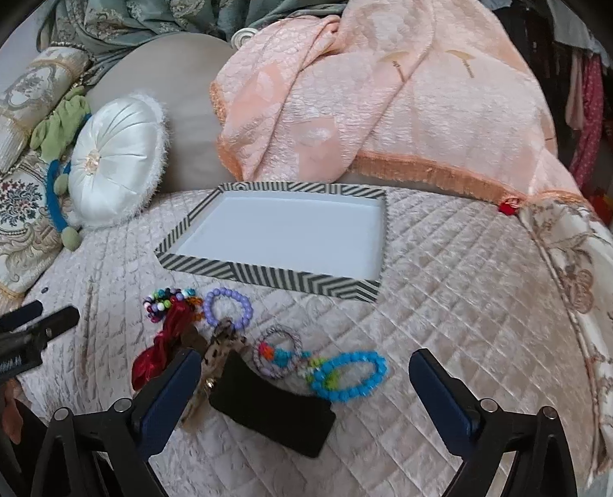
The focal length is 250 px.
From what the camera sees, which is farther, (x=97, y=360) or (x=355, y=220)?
(x=355, y=220)

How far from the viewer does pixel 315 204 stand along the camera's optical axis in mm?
465

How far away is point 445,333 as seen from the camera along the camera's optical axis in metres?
0.240

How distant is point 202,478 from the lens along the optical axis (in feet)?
0.450

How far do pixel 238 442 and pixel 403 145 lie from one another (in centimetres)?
53.4

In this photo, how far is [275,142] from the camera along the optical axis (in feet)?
1.725

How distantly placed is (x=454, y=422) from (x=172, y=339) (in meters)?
0.252

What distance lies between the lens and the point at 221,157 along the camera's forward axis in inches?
20.81

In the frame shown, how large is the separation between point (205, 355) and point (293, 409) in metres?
0.101

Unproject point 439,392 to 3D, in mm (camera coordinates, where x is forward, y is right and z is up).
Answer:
(73, 50, -51)

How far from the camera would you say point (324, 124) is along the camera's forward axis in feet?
1.538

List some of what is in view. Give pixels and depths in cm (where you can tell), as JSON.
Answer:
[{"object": "thin banded bracelet", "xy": [280, 352]}, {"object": "striped tray", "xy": [270, 276], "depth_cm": 30.0}, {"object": "round white cushion", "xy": [116, 161], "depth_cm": 46.5}, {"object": "peach blanket", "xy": [373, 95], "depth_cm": 41.4}, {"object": "leopard-print bow", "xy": [217, 358], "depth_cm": 21.2}, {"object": "purple bead bracelet", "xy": [228, 307]}]

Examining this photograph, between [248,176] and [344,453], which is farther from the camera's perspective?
[248,176]

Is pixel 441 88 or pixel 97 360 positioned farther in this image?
pixel 441 88

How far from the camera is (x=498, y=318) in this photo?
24.2 centimetres

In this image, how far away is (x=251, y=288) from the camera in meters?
0.319

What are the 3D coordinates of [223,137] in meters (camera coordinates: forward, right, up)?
(0.500, -0.178, 0.248)

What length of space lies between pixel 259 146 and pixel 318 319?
0.405m
